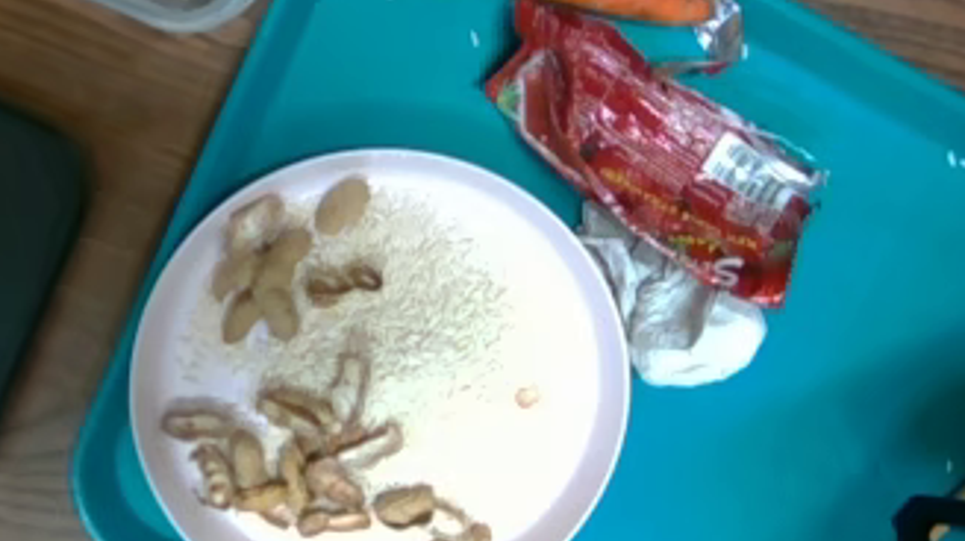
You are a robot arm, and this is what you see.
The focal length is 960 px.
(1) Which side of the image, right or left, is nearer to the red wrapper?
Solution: Right
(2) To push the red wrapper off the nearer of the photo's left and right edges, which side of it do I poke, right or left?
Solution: Left
